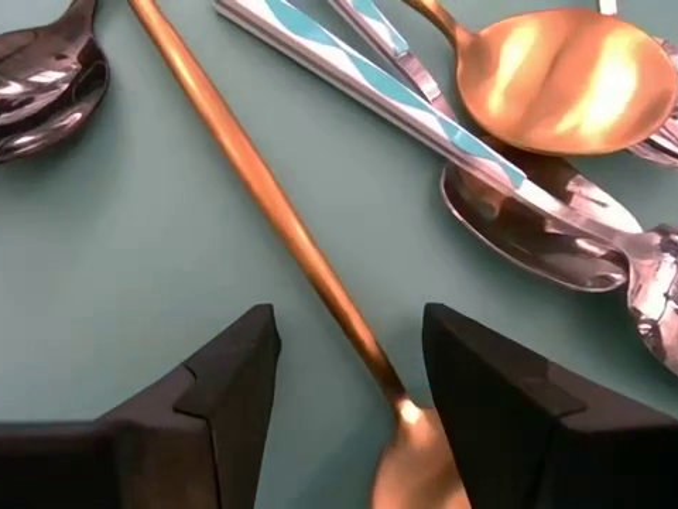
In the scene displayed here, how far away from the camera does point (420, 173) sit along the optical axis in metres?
0.123

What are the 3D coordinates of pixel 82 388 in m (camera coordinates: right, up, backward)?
(-0.056, -0.029, -0.096)

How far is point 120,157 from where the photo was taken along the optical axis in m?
0.110

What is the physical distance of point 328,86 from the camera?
12.5 centimetres

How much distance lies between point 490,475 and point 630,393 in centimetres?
6.1

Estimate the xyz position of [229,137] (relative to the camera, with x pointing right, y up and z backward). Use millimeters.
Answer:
(-27, 29, -112)

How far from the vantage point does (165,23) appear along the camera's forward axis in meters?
0.119

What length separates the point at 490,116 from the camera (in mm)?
122

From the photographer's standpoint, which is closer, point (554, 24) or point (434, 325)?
point (434, 325)

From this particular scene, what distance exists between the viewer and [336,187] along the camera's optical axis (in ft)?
0.389

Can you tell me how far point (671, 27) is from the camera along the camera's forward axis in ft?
0.491

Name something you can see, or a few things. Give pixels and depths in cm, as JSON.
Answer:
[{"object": "bowl", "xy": [424, 474], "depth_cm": 10.3}]

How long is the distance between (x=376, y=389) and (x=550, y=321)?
4.8 centimetres

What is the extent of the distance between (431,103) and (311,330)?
6.7 centimetres

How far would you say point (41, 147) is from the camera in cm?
10.3

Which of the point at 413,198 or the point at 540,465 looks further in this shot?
the point at 413,198

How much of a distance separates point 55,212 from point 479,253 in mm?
105

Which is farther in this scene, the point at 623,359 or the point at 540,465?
the point at 623,359
